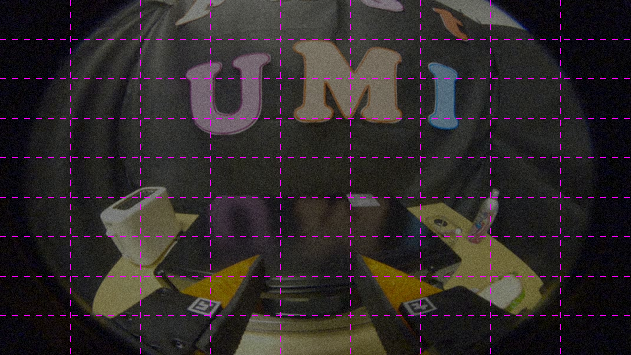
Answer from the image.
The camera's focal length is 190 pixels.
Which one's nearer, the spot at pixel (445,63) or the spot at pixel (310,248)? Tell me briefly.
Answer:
The spot at pixel (310,248) is the nearer one.
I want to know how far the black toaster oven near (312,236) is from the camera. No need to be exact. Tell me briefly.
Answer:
Roughly 21 centimeters from the viewpoint.
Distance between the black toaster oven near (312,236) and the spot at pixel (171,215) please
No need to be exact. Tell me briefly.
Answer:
Close to 42 centimeters.
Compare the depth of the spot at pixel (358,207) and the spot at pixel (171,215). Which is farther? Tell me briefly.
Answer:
The more distant is the spot at pixel (171,215).
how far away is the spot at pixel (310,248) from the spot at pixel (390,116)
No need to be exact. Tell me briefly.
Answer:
About 56 centimeters, straight-line.
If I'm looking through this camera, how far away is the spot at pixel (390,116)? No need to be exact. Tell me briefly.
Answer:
Close to 58 centimeters.
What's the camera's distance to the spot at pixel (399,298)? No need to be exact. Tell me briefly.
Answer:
Somewhere near 7 centimeters.
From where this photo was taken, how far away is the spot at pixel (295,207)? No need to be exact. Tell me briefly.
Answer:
28 centimeters.
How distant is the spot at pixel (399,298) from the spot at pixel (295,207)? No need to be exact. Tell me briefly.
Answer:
22 centimeters
